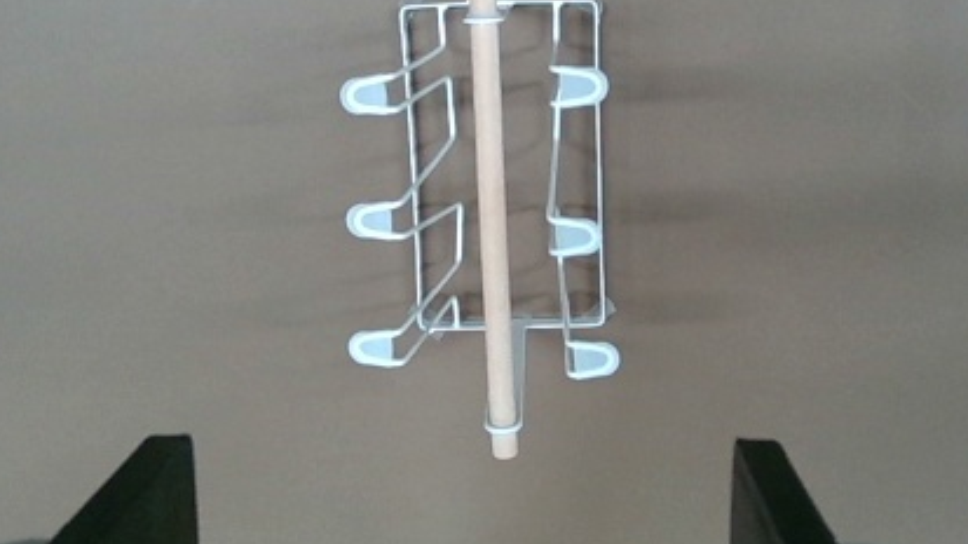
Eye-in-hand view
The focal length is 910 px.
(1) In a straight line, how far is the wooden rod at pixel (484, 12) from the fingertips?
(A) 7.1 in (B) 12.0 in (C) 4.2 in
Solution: (B) 12.0 in
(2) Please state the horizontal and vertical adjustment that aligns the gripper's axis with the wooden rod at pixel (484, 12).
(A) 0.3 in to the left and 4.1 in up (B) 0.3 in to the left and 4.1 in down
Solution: (A) 0.3 in to the left and 4.1 in up
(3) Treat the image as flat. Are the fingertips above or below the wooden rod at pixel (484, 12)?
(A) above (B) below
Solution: (B) below
